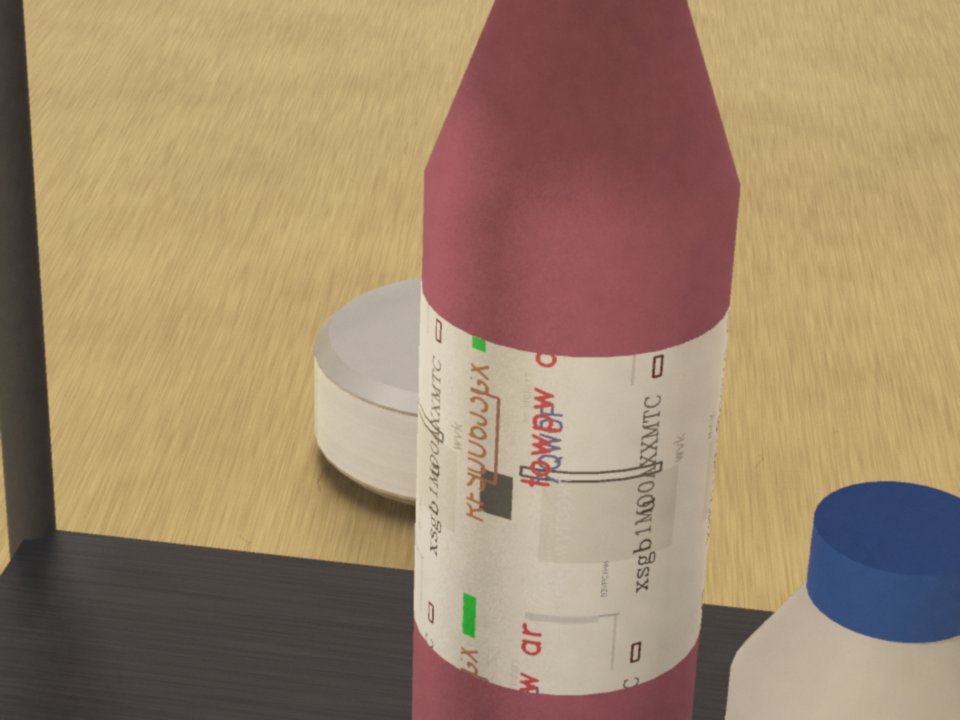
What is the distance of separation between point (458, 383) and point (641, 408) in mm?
35

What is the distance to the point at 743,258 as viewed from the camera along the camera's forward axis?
768mm

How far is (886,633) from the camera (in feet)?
1.195

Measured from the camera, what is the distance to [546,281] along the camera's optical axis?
40.3 centimetres

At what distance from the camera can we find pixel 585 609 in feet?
1.425

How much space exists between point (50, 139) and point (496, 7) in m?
0.467

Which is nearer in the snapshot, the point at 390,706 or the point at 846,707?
the point at 846,707

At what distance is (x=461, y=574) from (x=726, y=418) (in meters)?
0.239

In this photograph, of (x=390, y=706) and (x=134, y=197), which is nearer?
(x=390, y=706)

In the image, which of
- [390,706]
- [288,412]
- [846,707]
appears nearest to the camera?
[846,707]

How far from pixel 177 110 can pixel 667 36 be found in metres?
0.501

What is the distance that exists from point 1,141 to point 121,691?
0.422ft

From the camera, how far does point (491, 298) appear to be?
409 millimetres

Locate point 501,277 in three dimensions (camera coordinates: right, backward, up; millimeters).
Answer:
(4, -406, 15)

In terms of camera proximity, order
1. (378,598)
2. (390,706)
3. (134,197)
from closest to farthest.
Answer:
(390,706) → (378,598) → (134,197)

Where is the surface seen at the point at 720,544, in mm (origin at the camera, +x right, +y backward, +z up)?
(65, -602, -50)

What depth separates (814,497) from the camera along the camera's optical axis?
62.6 cm

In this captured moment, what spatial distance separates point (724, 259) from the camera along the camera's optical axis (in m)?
0.418

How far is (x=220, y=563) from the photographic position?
55.6cm

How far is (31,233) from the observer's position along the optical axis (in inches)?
20.78

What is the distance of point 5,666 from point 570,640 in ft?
0.488

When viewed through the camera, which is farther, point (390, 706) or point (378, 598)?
point (378, 598)

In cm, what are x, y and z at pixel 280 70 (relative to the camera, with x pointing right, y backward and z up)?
(-8.2, -91.9, 11.9)
